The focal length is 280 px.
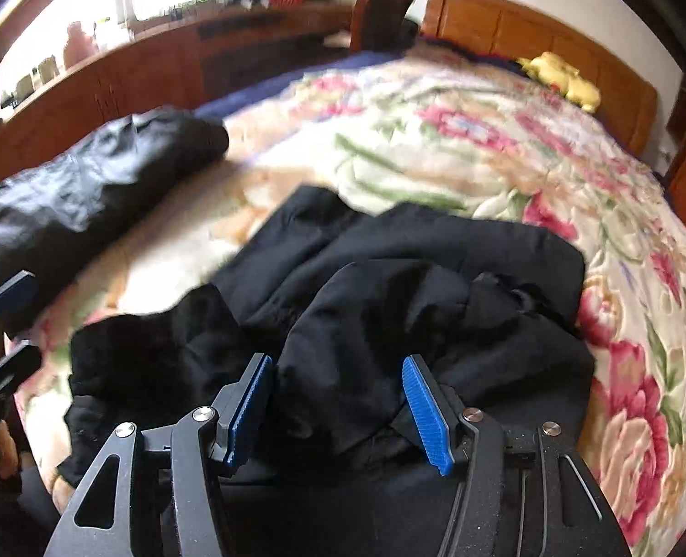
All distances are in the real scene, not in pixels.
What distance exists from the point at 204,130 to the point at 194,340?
0.23 meters

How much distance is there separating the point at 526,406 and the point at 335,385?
0.10 meters

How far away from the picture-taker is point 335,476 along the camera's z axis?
10.3 centimetres

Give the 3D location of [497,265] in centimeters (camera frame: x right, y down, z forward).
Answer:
(9.6, -0.9, 15.7)

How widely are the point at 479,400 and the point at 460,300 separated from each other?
0.05 metres

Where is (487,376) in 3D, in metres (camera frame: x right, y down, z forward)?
(0.070, 0.046, 0.116)

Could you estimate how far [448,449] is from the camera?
6.0cm

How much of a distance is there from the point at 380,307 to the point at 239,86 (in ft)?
3.91

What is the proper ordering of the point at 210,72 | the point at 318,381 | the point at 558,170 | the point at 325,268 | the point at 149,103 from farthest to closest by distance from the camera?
the point at 210,72 > the point at 149,103 > the point at 558,170 > the point at 325,268 > the point at 318,381

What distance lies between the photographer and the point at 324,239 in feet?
0.54

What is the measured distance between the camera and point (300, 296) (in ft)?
0.46

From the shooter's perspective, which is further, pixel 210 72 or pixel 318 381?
pixel 210 72

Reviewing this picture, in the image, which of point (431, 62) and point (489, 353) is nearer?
point (489, 353)

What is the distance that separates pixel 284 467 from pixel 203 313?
8.1cm

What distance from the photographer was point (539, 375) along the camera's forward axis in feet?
0.38

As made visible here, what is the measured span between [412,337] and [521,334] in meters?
0.06

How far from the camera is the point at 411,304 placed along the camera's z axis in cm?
13.4

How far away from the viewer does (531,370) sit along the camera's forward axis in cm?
11.4

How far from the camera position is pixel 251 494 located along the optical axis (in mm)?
92

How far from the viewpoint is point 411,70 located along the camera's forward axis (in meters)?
0.70

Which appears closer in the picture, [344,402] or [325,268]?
[344,402]

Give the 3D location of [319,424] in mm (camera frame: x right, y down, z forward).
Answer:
(-9, 61, 107)

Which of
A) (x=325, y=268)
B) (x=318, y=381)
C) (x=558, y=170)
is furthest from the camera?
(x=558, y=170)
